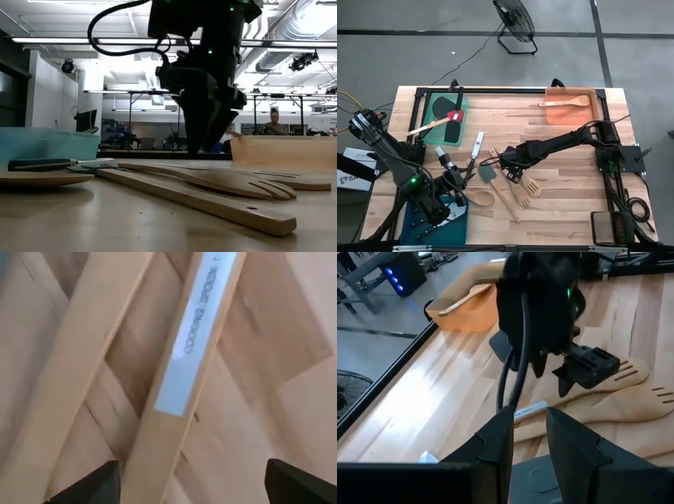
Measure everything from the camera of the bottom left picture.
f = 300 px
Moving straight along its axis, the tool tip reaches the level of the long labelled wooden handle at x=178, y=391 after 1.0in.
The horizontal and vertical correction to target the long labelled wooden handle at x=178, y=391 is 0.3in left and 0.9in up.
